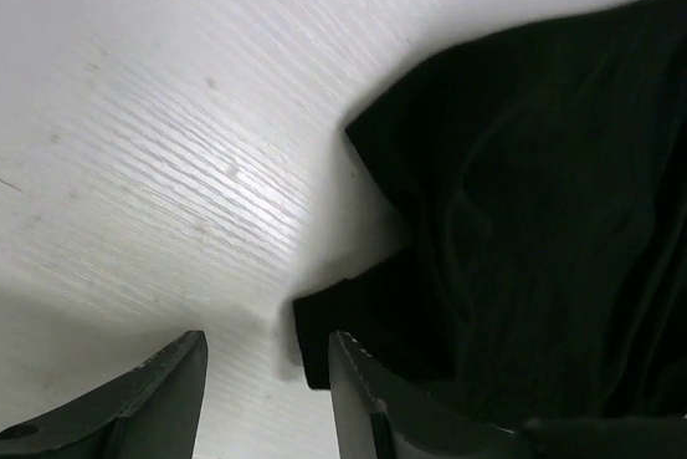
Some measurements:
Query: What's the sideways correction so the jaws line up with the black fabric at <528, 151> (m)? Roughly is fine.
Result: 0.11 to the right
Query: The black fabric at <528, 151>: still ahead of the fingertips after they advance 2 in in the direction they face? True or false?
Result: True
